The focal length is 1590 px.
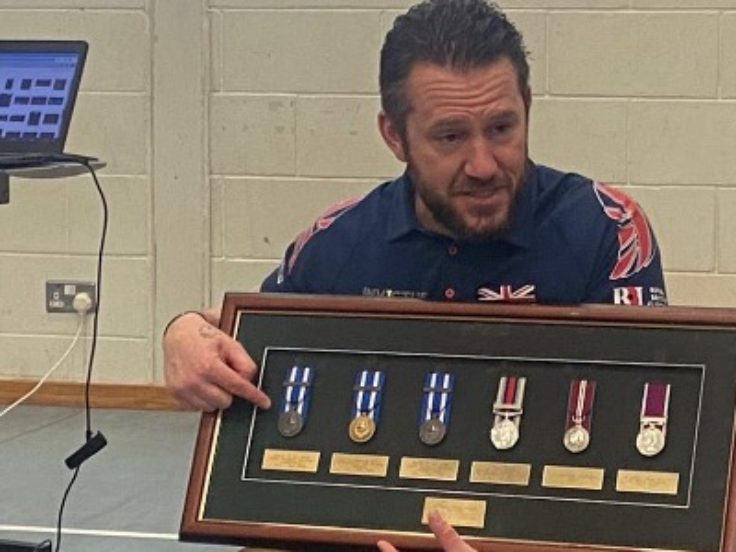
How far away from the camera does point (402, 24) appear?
7.00 feet

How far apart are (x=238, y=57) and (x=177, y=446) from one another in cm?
128

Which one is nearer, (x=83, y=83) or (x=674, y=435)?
(x=674, y=435)

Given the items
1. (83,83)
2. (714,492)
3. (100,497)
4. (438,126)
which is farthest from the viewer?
(83,83)

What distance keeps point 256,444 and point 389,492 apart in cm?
17

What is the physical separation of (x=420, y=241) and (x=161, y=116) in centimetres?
317

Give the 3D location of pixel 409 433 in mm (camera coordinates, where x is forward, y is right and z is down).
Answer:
(1734, 45, 171)

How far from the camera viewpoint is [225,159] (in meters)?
5.24

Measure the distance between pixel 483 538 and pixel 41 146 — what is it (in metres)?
1.77

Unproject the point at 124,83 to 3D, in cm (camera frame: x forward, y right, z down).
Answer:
(529, -80, -63)

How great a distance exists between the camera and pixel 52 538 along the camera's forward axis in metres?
3.87

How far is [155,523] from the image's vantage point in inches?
158

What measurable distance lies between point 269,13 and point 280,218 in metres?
0.66

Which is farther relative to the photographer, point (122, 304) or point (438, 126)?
point (122, 304)

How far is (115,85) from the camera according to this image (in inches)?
209

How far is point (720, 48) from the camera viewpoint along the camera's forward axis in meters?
4.79

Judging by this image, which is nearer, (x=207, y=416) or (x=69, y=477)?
(x=207, y=416)

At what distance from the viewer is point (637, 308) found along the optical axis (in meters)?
1.74

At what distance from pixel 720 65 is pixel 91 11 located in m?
2.07

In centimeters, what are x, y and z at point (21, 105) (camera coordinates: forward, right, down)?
(322, -69, -34)

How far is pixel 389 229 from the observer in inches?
89.0

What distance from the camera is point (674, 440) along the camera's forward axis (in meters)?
1.64

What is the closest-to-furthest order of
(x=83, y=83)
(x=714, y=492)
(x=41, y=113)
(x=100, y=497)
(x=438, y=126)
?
(x=714, y=492) < (x=438, y=126) < (x=41, y=113) < (x=100, y=497) < (x=83, y=83)
